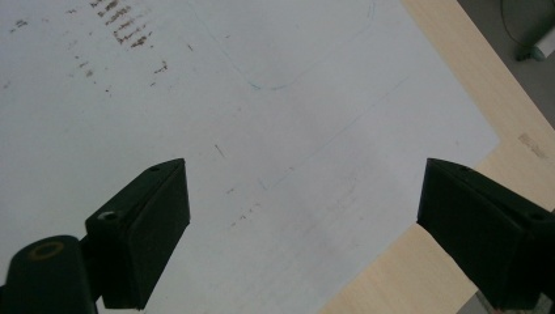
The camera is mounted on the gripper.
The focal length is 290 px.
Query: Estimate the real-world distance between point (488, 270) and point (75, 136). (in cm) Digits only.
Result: 30.3
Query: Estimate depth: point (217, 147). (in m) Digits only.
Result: 0.273
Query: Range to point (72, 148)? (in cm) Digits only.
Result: 25.4
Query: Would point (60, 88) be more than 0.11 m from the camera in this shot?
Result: Yes.
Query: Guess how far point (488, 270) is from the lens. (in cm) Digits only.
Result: 7.1
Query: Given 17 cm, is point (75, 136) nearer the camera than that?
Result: No.
